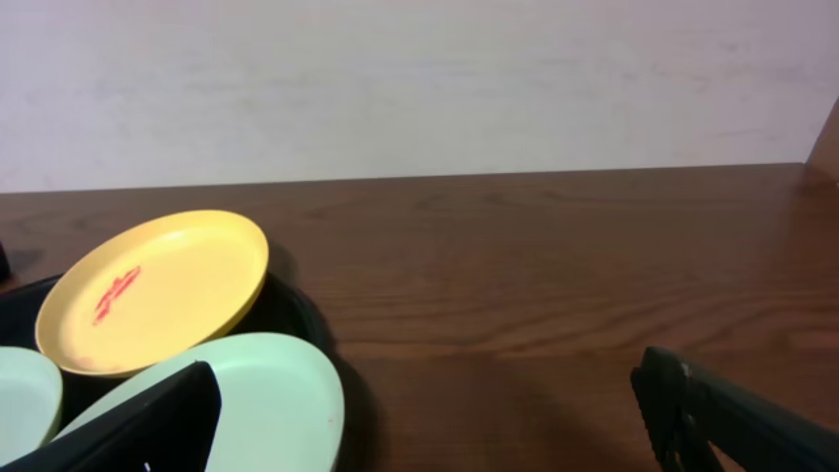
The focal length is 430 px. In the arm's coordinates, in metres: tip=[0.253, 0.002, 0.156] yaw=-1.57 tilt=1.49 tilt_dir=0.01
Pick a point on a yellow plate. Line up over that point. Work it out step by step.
Yellow plate: at (151, 287)
Where the gripper would land: below the picture
Gap right in the picture ≈ -0.246 m
Gap up in the picture ≈ 0.239 m
Picture right, in the arm's axes = (cos(yaw), sin(yaw)) = (cos(-1.57), sin(-1.57)) = (0.001, -1.000)
Picture up, in the arm's axes = (-sin(yaw), cos(yaw)) = (1.000, 0.001)
Move = gap right × picture right + gap up × picture up = -0.246 × (0.001, -1.000) + 0.239 × (1.000, 0.001) = (0.239, 0.246) m
Target = tip + move = (0.253, 0.002) + (0.239, 0.246) = (0.492, 0.248) m
Length of the move = √(0.239² + 0.246²) = 0.343 m
Lined up before the move (within 0.02 m)? 0.343 ≥ 0.02, so no
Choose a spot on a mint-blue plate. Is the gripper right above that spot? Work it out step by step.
Mint-blue plate: at (262, 400)
Where the gripper would land: below the picture
Gap right in the picture ≈ -0.111 m
Gap up in the picture ≈ 0.128 m
Picture right, in the arm's axes = (cos(yaw), sin(yaw)) = (cos(-1.57), sin(-1.57)) = (0.001, -1.000)
Picture up, in the arm's axes = (-sin(yaw), cos(yaw)) = (1.000, 0.001)
Move = gap right × picture right + gap up × picture up = -0.111 × (0.001, -1.000) + 0.128 × (1.000, 0.001) = (0.128, 0.111) m
Target = tip + move = (0.253, 0.002) + (0.128, 0.111) = (0.381, 0.113) m
Length of the move = √(0.128² + 0.111²) = 0.169 m
Lined up (within 0.02 m)? 0.169 ≥ 0.02, so no
